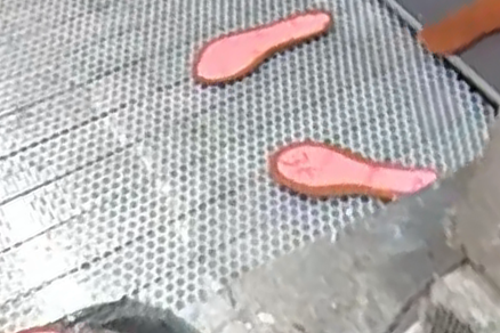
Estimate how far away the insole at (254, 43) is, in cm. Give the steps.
Edges: (193, 70), (331, 24)
Physical span: about 21.2 cm
Span in pixels = sqrt((331 - 193)^2 + (70 - 24)^2) = 145 px
Focal length: about 790 px
Depth = focal length * physical span / span in pixels = 790 * 21.2 / 145 = 115.5 cm
